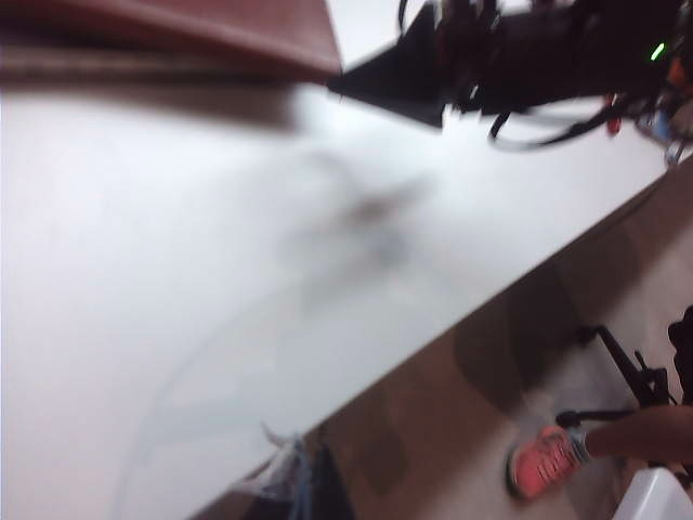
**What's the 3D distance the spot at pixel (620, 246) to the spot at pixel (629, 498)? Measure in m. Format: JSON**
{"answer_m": 2.02}

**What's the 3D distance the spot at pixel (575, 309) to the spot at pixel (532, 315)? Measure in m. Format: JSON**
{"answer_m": 0.28}

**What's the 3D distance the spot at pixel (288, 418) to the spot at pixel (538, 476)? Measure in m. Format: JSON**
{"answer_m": 1.23}

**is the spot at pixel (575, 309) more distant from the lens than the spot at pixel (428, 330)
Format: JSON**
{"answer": true}

